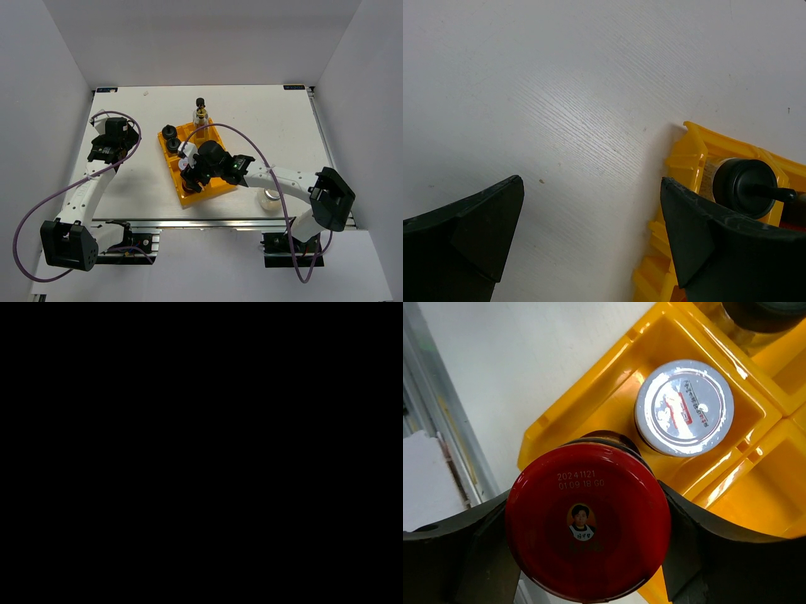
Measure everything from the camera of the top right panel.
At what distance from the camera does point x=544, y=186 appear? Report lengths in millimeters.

305 millimeters.

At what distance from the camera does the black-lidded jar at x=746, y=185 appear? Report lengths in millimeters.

244 millimeters.

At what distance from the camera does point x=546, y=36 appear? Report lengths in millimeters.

306 millimeters.

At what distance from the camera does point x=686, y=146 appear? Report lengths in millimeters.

308 millimeters.

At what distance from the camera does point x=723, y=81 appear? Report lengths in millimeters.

371 millimeters.

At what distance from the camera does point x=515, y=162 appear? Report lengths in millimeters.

296 millimeters.

